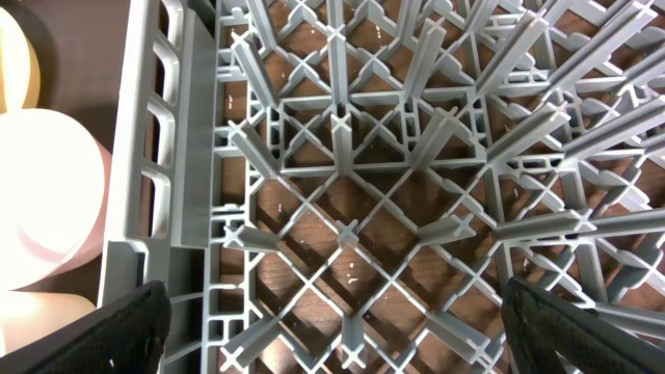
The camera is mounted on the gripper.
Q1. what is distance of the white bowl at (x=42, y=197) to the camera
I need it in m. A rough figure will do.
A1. 0.26 m

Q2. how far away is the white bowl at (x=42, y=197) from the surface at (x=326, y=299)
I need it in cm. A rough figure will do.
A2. 23 cm

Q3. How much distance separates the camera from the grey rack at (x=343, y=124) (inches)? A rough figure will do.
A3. 6 in

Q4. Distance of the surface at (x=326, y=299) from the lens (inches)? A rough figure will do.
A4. 9 in

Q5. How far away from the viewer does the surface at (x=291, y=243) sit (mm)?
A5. 249 mm

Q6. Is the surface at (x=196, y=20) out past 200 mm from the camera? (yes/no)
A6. yes

